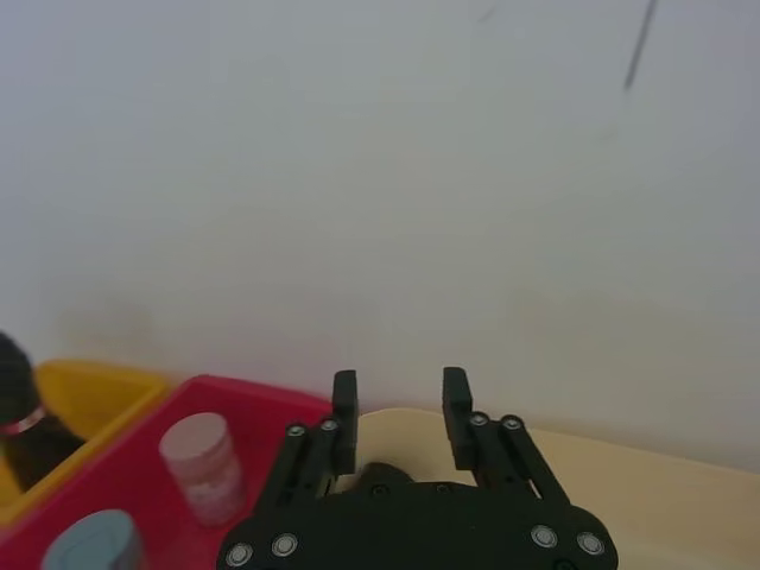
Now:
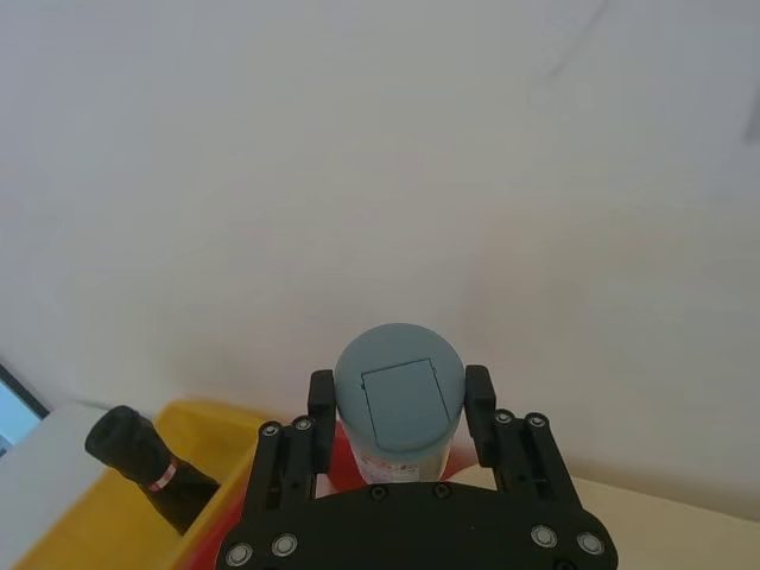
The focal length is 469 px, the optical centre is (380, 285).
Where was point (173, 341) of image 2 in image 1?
[67, 285]
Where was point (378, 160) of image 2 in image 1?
[330, 83]
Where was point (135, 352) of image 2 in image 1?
[13, 301]
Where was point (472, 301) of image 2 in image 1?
[394, 231]
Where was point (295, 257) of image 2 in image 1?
[230, 181]
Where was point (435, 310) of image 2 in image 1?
[359, 242]
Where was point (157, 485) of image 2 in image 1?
[18, 426]
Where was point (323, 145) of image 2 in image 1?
[281, 64]
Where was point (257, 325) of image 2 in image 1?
[171, 263]
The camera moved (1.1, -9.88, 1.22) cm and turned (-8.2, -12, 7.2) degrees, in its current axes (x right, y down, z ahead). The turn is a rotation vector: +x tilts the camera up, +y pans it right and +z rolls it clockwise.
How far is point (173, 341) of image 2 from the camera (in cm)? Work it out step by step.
Match in image 1: (67, 285)
Lens distortion: small
Without the rotation = (67, 285) rotated by (8.2, 12, -7.2) degrees = (190, 251)
Parallax in y = 251 − 341 = -90 px
Pixels from centre = 251 − 285 = -34 px
Depth = (focal length × move down − pixels from centre × move ahead) / parallax = (469 × (-9.88) − (-34) × 1.22) / (-90) = (-4633.72 − (-41.48)) / (-90) = -4592.24 / (-90) = 51.0 cm
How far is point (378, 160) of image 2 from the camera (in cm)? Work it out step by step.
Match in image 1: (330, 83)
Lens distortion: small
Without the rotation = (330, 83) rotated by (8.2, 12, -7.2) degrees = (397, 2)
Parallax in y = 2 − 160 = -158 px
Pixels from centre = 2 − 285 = -283 px
Depth = (focal length × move down − pixels from centre × move ahead) / parallax = (469 × (-9.88) − (-283) × 1.22) / (-158) = (-4633.72 − (-345.26)) / (-158) = -4288.46 / (-158) = 27.1 cm
